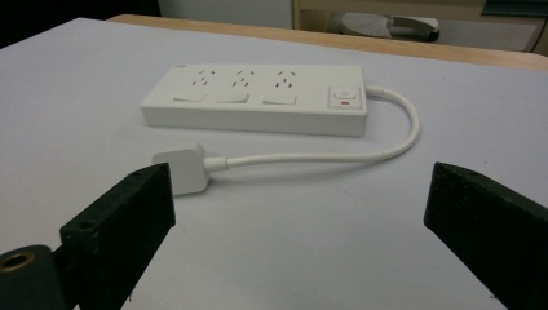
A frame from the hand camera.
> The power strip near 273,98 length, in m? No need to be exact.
That's around 0.21 m.
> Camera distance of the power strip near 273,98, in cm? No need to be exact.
It's 25 cm away.
